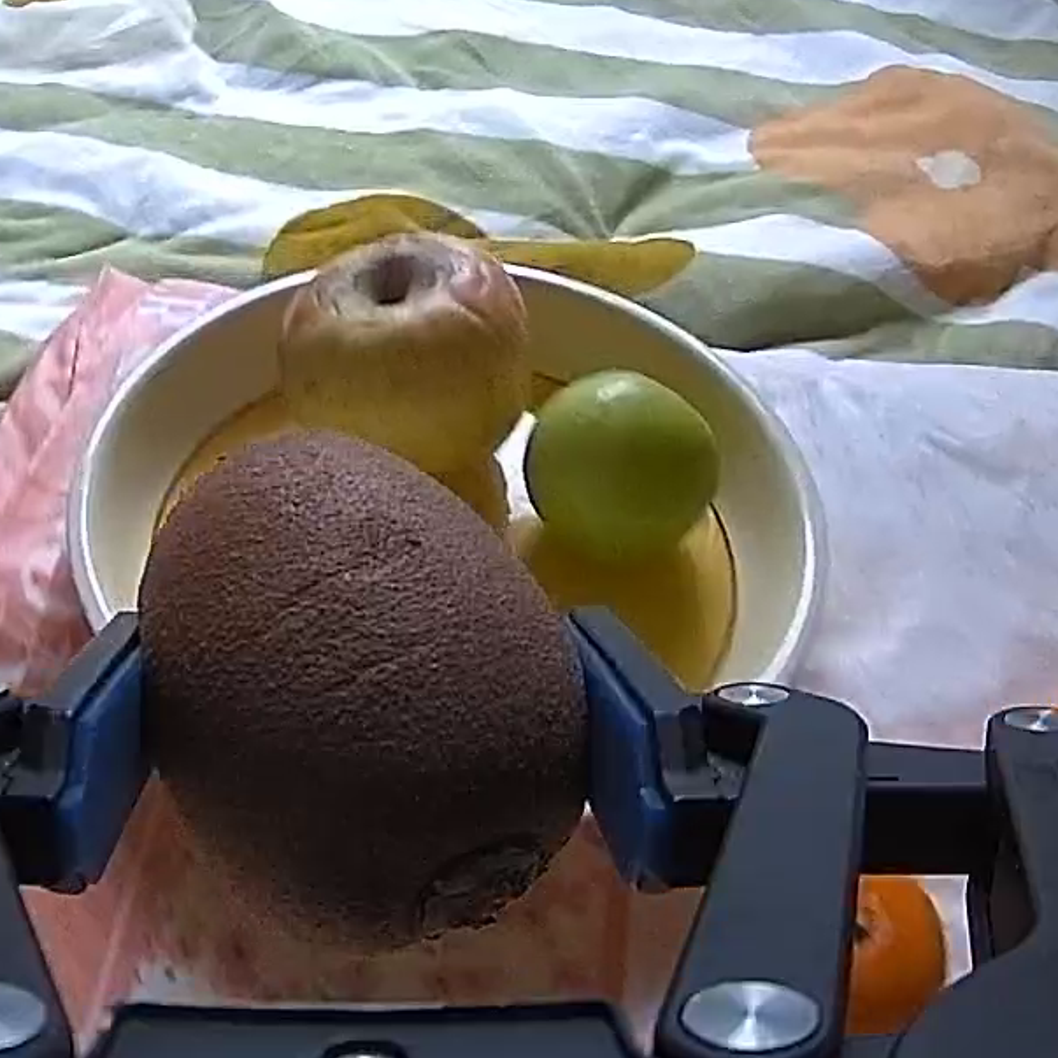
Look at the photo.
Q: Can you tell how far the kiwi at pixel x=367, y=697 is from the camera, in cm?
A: 12.4 centimetres
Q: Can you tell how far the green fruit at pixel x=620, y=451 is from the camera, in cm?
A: 33.3 centimetres
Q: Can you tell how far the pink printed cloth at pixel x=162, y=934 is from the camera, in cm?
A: 27.5 centimetres
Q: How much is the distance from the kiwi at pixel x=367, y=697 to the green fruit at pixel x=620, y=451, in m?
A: 0.220 metres
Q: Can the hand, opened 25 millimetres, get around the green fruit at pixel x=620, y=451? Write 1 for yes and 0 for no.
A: 0
